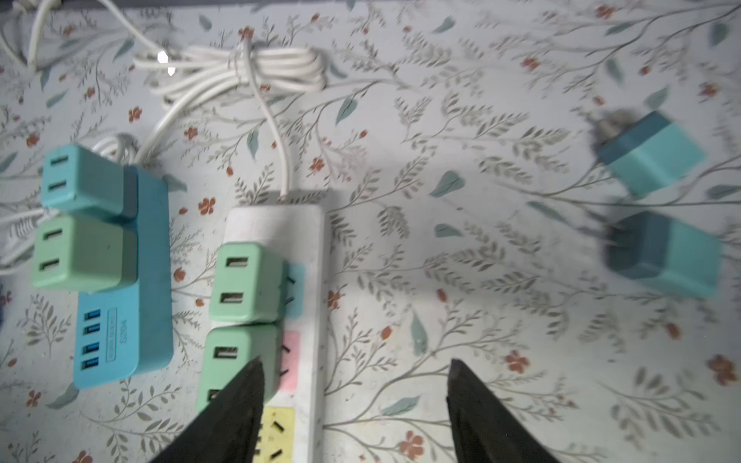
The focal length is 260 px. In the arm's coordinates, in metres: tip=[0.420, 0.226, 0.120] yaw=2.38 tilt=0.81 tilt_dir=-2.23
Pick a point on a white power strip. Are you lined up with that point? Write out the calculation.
White power strip: pixel (286, 228)
Spot straight below the gripper: (369, 347)
Error right in the picture ≈ -0.057 m
Error up in the picture ≈ 0.078 m
Picture right, in the arm's axes = (cos(yaw), sin(yaw)) = (cos(2.38), sin(2.38)) = (-0.724, 0.690)
Picture up, in the arm's axes = (-sin(yaw), cos(yaw)) = (-0.690, -0.724)
Move = error right × picture right + error up × picture up = -0.057 × (-0.724, 0.690) + 0.078 × (-0.690, -0.724) = (-0.013, -0.096) m
Goal = tip + move = (0.420, 0.226) + (-0.013, -0.096) = (0.407, 0.130) m
Length of the move = √((-0.013)² + (-0.096)²) = 0.097 m
Lined up (within 0.02 m)? 0.097 ≥ 0.02, so no
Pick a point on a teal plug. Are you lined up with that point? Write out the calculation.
Teal plug: pixel (652, 155)
Spot straight below the gripper: (369, 347)
Error right in the picture ≈ 0.209 m
Error up in the picture ≈ 0.122 m
Picture right, in the arm's axes = (cos(yaw), sin(yaw)) = (cos(2.38), sin(2.38)) = (-0.724, 0.690)
Picture up, in the arm's axes = (-sin(yaw), cos(yaw)) = (-0.690, -0.724)
Move = error right × picture right + error up × picture up = 0.209 × (-0.724, 0.690) + 0.122 × (-0.690, -0.724) = (-0.235, 0.056) m
Goal = tip + move = (0.420, 0.226) + (-0.235, 0.056) = (0.185, 0.282) m
Length of the move = √((-0.235)² + 0.056²) = 0.242 m
Lined up (within 0.02 m)? 0.242 ≥ 0.02, so no
